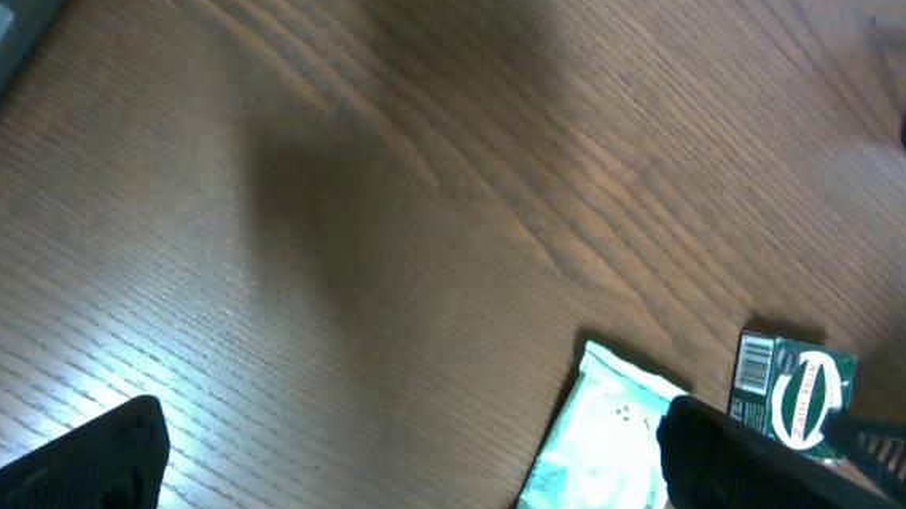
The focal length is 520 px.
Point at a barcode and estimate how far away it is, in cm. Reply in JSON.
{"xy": [757, 347], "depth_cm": 29.1}
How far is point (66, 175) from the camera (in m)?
0.204
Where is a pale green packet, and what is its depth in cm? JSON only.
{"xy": [597, 484], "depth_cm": 24.0}
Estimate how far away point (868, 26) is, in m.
0.326
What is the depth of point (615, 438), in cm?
24.4
